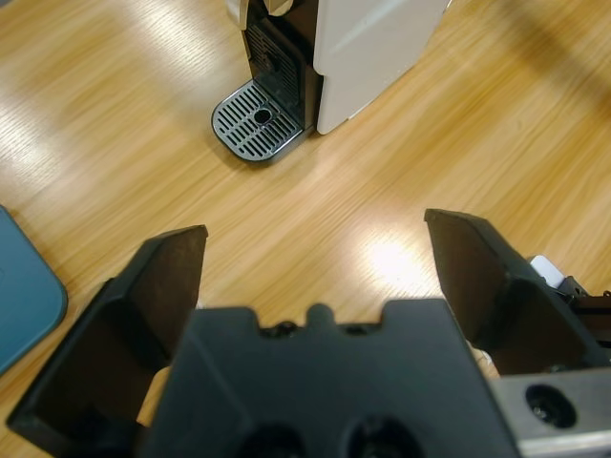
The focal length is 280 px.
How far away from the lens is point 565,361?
61 mm

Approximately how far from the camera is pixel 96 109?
321 mm

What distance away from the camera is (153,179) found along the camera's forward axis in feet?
1.025

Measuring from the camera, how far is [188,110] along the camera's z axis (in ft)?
1.085

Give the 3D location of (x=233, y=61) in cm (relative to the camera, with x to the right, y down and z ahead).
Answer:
(-9.7, -22.8, 34.7)

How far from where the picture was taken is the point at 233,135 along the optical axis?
0.303 metres

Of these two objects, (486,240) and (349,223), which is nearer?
(486,240)

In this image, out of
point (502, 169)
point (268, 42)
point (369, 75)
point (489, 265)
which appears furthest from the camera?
point (502, 169)

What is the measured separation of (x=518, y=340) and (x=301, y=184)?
0.913 feet

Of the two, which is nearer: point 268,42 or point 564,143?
point 268,42

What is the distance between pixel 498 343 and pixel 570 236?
0.372 meters

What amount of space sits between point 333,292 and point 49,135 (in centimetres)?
36.3

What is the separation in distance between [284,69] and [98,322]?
0.253 meters

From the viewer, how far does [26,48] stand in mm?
327

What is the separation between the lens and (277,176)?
1.070ft

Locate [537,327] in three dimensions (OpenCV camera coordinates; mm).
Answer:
(56, 20, 69)

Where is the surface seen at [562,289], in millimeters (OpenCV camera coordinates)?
(275, 46, 307)

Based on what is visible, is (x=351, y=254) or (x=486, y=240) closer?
(x=486, y=240)

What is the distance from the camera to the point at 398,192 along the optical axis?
0.335 m

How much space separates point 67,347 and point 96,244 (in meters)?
0.293

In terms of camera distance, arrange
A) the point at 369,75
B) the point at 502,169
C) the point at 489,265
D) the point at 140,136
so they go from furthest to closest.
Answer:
the point at 502,169 > the point at 140,136 > the point at 369,75 > the point at 489,265

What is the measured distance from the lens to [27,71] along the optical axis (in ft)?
1.055

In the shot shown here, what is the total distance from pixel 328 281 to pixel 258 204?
0.116m
